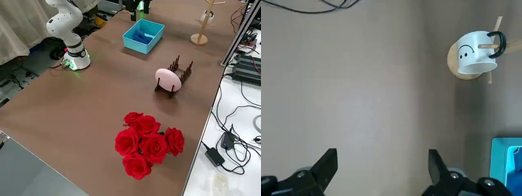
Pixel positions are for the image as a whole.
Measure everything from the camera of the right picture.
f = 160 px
Based on this wrist cam shot, is the white mug seen at (474, 52) left of where the TCP is now? (yes/no)
=> No.
Tell me how far into the scene the white mug seen at (474, 52) sits, measured from the camera. Report lengths in metres.
=> 0.383
